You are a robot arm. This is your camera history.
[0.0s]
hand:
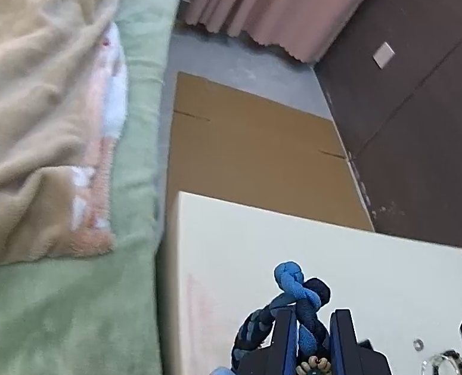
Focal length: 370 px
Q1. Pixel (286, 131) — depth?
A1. 4.4 feet.

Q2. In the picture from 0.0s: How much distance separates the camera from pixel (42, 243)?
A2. 0.8 feet.

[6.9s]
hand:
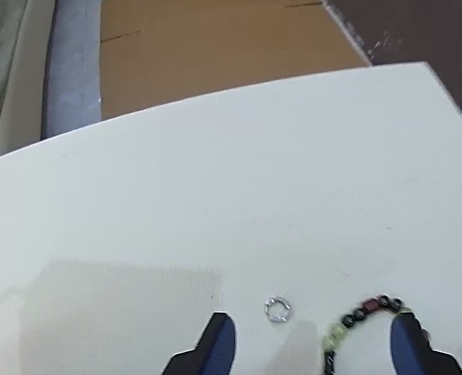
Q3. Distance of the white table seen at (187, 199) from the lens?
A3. 0.7 feet.

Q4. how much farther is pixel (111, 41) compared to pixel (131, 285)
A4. 2.5 feet.

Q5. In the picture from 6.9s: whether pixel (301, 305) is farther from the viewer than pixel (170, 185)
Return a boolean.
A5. False

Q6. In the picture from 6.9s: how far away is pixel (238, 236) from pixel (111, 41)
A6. 3.1 feet.

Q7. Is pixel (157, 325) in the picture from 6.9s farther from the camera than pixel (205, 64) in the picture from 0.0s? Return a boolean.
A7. False

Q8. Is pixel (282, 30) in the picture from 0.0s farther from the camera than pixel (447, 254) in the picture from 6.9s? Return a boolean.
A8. True

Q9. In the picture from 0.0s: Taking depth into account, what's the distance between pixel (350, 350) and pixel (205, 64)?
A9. 4.8 feet.

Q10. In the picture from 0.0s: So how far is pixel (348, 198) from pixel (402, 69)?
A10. 1.7 feet.

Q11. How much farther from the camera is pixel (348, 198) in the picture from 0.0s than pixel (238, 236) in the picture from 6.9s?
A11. 3.4 feet.

